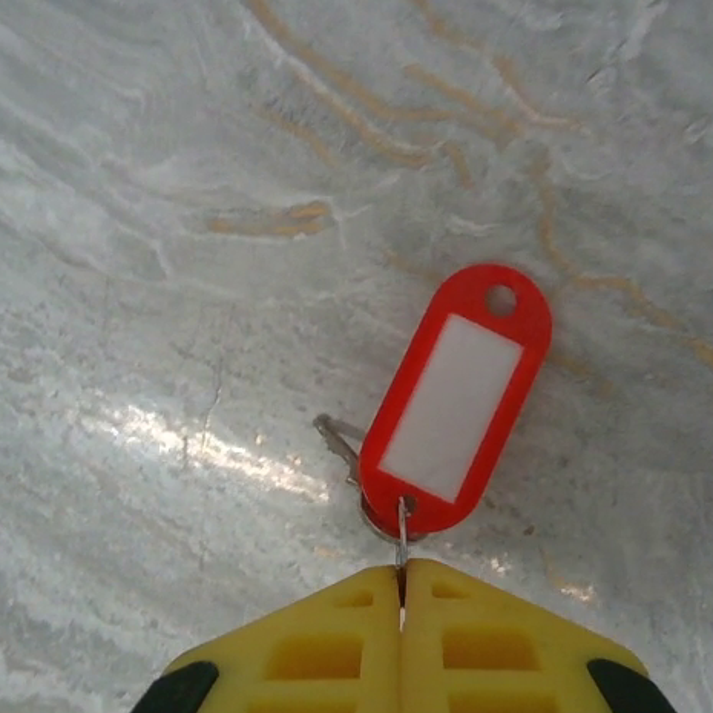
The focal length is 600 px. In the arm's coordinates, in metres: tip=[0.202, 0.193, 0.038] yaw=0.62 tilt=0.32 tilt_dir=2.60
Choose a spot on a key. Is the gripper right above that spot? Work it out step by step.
Key: pixel (457, 402)
Spot straight below the gripper: (416, 531)
Offset right in the picture ≈ 0.008 m
Offset up in the picture ≈ 0.027 m
Picture right, in the arm's axes = (cos(yaw), sin(yaw)) = (cos(0.62), sin(0.62)) = (0.814, 0.581)
Picture up, in the arm's axes = (-sin(yaw), cos(yaw)) = (-0.581, 0.814)
Move = offset right × picture right + offset up × picture up = 0.008 × (0.814, 0.581) + 0.027 × (-0.581, 0.814) = (-0.009, 0.027) m
New position = tip + move = (0.202, 0.193) + (-0.009, 0.027) = (0.193, 0.220) m
Length of the move = √((-0.009)² + 0.027²) = 0.028 m
Lined up (within 0.02 m)? 0.028 ≥ 0.02, so no
